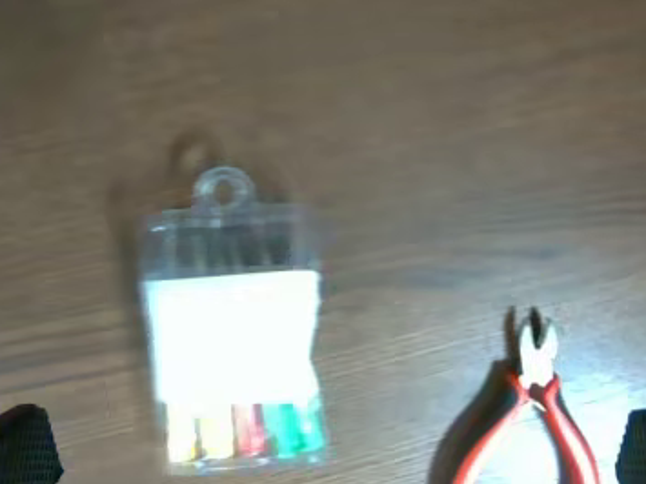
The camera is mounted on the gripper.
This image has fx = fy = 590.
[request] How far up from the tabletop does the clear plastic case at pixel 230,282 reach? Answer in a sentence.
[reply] The clear plastic case at pixel 230,282 stands 33 mm high.
